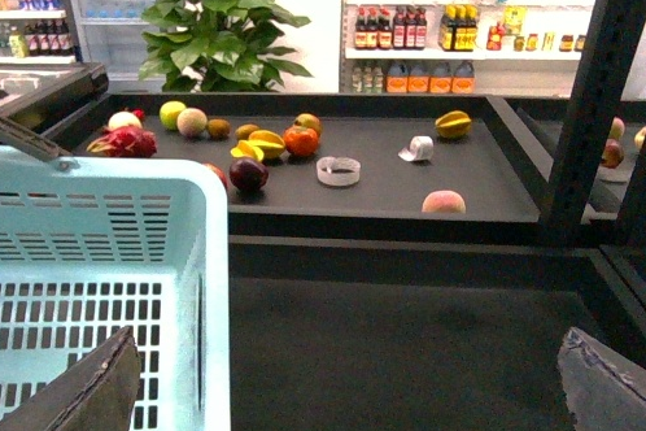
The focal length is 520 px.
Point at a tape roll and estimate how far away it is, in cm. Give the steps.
Pixel: (336, 173)
Opposite edges: (315, 172), (359, 172)
Size in pixels = 359 - 315 = 44 px
True size ≈ 9.7 cm
Depth = focal length * true size / size in pixels = 520 * 9.7 / 44 = 114.6 cm
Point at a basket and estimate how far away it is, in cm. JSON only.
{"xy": [49, 283], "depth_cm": 53.2}
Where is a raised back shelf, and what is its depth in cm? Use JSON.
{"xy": [372, 184], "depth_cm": 111.5}
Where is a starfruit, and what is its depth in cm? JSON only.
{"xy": [453, 122], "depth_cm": 130.8}
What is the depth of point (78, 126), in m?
1.320
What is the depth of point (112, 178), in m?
0.413
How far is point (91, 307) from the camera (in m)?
0.537
